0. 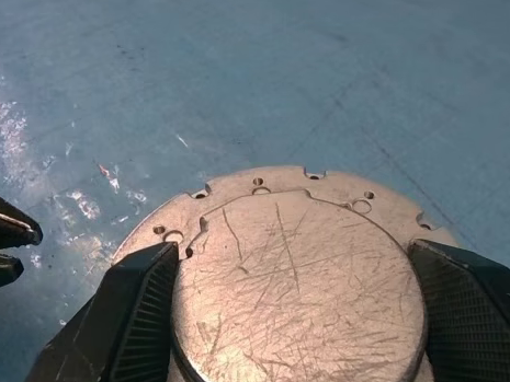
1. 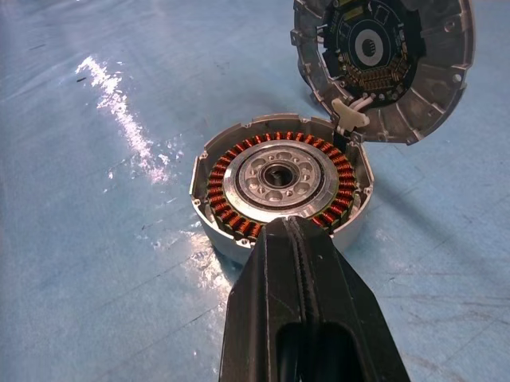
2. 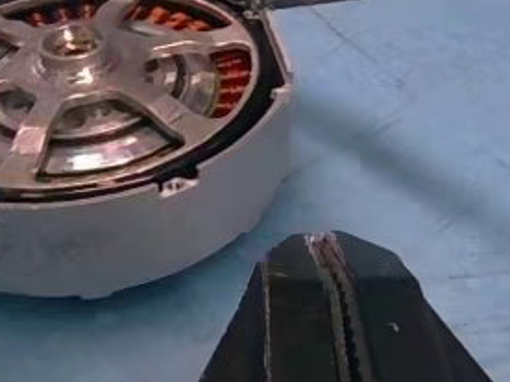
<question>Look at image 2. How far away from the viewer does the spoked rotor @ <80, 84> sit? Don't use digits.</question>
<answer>Sixteen centimetres</answer>
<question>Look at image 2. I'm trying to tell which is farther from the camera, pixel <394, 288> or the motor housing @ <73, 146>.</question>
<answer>The motor housing @ <73, 146></answer>
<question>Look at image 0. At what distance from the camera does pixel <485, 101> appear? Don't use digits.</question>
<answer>Twenty-two centimetres</answer>
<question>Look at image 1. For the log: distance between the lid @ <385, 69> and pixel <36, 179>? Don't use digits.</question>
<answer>Twenty-six centimetres</answer>
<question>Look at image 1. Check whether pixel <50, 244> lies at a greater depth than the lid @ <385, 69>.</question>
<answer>Yes</answer>
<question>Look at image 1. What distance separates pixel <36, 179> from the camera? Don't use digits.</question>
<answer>Twenty-five centimetres</answer>
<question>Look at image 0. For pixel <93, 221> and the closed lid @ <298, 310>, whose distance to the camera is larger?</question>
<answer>Pixel <93, 221></answer>
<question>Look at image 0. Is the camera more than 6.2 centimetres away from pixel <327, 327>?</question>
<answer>Yes</answer>
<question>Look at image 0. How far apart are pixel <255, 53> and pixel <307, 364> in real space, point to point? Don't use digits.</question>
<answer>Twenty centimetres</answer>
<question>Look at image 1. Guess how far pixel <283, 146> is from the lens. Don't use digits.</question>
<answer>Nineteen centimetres</answer>
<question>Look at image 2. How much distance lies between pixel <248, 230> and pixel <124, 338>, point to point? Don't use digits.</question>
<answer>Three centimetres</answer>
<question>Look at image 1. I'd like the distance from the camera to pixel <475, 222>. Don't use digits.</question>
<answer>Seventeen centimetres</answer>
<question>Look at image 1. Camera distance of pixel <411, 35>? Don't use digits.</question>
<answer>Twelve centimetres</answer>
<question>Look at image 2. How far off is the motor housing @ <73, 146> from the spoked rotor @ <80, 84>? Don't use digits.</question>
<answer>Two centimetres</answer>
